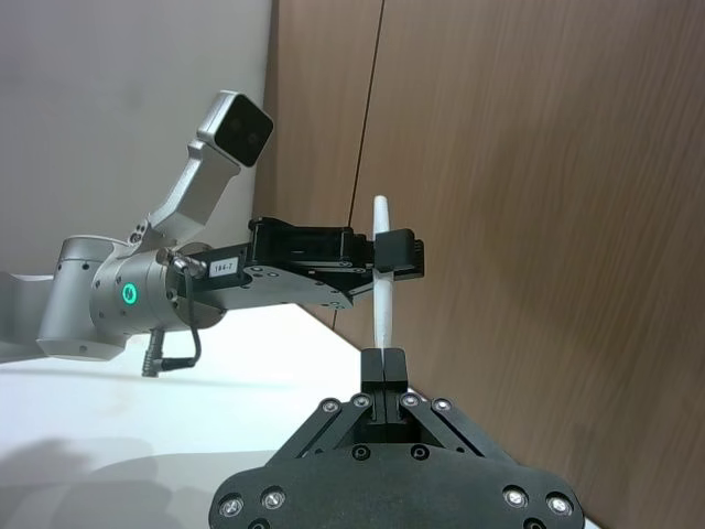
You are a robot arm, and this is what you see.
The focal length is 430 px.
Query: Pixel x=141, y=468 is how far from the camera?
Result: Close to 0.408 m.
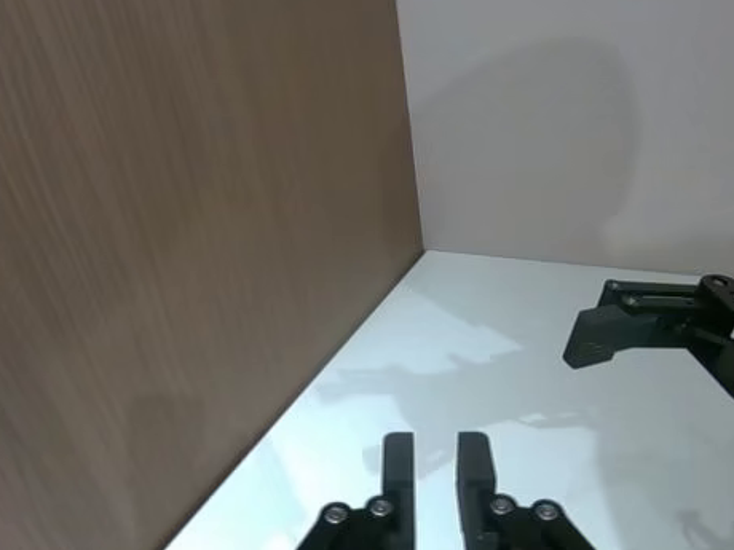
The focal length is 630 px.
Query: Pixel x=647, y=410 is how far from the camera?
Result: Close to 0.537 m.
